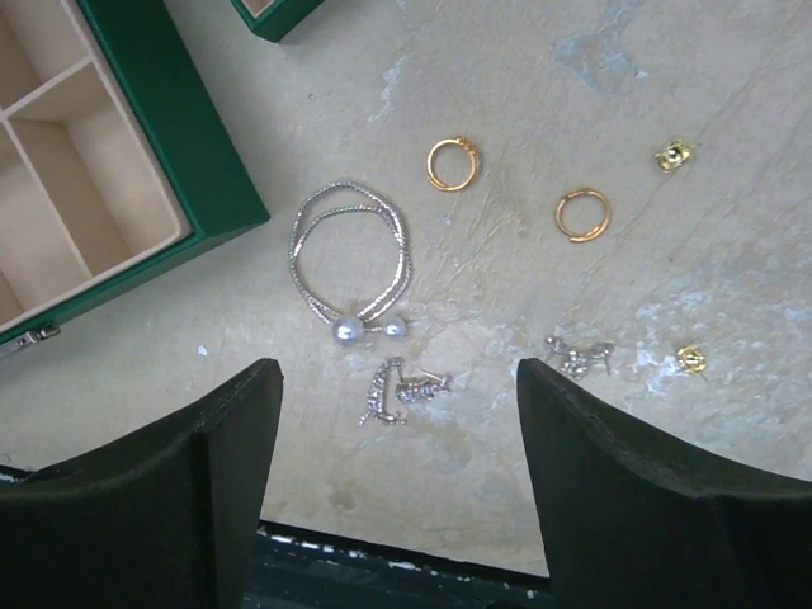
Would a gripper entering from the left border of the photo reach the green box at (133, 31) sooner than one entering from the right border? yes
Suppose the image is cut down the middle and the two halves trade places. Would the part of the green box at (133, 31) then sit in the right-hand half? yes
